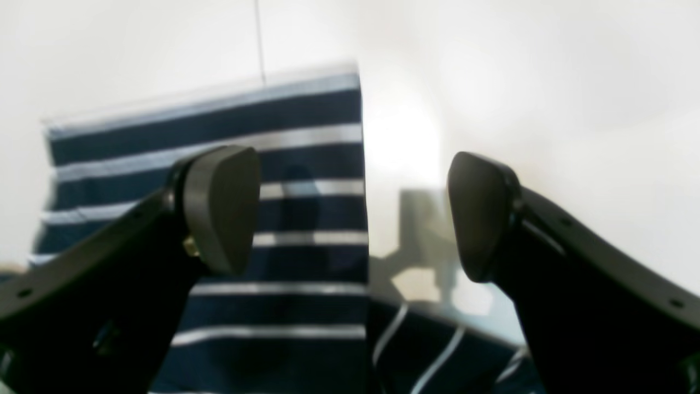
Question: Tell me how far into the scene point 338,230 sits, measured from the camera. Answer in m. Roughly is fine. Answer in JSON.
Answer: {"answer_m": 0.16}

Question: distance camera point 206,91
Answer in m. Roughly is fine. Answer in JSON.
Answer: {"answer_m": 0.17}

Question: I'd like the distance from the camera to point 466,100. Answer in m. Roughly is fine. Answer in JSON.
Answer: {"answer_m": 0.14}

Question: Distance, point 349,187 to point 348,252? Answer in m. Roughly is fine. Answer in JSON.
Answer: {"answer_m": 0.03}

